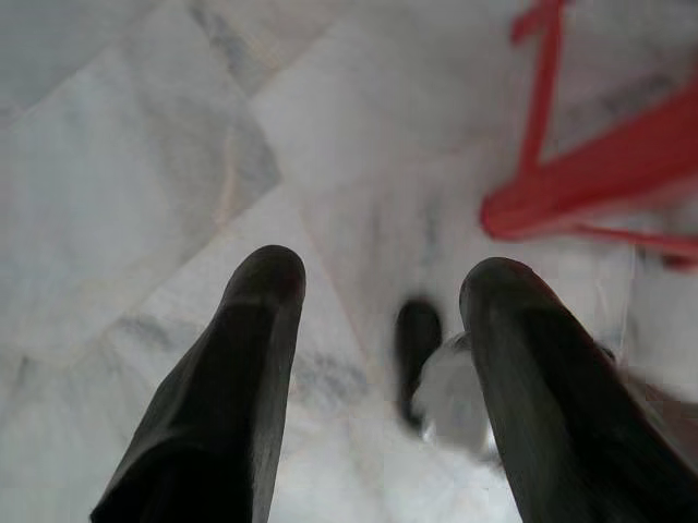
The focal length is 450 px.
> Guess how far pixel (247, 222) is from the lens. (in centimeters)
67.7 centimeters
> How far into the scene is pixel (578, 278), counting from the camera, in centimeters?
66.1 centimeters
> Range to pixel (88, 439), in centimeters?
69.2 centimeters
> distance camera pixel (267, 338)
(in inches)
2.7 inches
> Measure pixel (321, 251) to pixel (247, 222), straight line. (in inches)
4.8 inches
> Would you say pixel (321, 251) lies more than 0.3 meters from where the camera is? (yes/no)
yes
